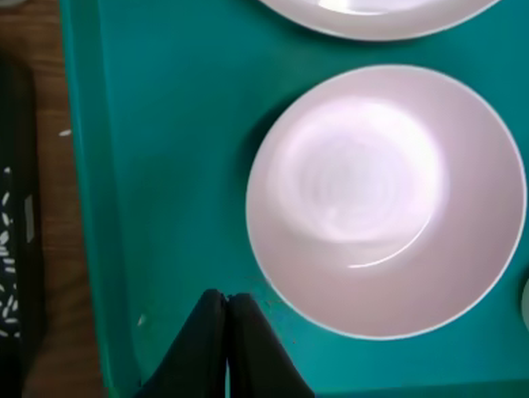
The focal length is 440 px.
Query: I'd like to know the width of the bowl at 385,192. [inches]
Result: 4.7 in
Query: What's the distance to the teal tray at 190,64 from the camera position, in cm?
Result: 22.7 cm
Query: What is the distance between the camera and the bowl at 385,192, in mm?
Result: 230 mm
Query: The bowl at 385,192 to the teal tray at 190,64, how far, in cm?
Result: 12.1 cm
